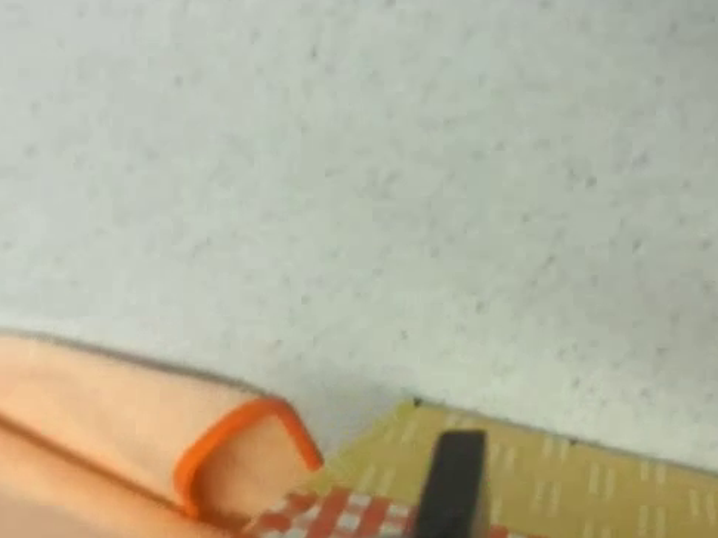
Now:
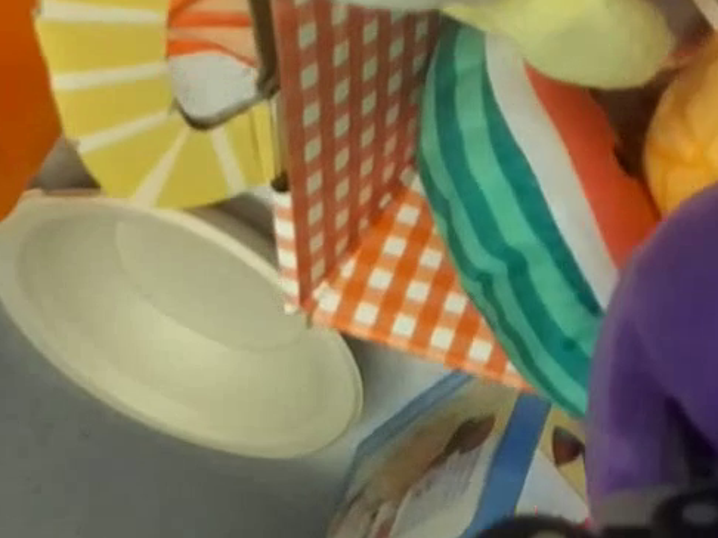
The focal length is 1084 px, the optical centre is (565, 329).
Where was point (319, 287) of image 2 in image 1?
out of view
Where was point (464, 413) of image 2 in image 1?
out of view
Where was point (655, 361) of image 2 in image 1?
out of view
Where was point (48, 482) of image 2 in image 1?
out of view
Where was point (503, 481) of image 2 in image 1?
out of view
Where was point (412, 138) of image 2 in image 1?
out of view
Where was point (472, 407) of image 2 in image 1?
out of view
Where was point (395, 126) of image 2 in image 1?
out of view
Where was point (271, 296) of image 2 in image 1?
out of view
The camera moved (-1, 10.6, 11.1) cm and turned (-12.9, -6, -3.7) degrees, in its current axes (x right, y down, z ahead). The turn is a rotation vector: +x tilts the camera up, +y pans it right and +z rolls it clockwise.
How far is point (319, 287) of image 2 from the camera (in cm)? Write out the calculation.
Same point in image 1: out of view, so can't triangulate
Estimated depth ~ 28.3 cm
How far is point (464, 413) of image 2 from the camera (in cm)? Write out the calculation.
Same point in image 1: out of view, so can't triangulate
Estimated depth ~ 40.4 cm
